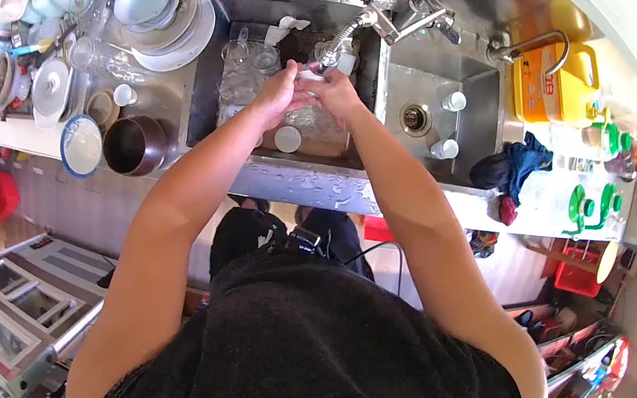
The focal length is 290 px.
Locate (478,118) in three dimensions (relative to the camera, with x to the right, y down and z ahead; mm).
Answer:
(510, -240, 771)

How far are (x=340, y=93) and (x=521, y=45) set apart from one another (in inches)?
23.10

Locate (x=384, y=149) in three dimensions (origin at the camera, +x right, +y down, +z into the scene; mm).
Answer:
(99, -72, 415)

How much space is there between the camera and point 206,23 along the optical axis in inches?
19.43

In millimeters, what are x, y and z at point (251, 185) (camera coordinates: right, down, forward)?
(-145, -29, 604)

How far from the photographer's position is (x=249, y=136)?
16.10 inches

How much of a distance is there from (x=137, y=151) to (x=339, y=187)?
0.432 m

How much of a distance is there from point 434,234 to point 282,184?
0.353 meters

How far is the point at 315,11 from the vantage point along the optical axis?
25.80 inches

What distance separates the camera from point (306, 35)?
2.265 ft

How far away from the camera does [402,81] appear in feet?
2.604

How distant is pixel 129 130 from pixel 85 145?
0.201m

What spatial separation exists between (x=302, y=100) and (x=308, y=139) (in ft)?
0.815

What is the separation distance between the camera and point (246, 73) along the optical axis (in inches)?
28.53

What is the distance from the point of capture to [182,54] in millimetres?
507

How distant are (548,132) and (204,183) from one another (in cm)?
99.5

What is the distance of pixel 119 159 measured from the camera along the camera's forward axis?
472mm

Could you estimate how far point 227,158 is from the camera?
14.59 inches
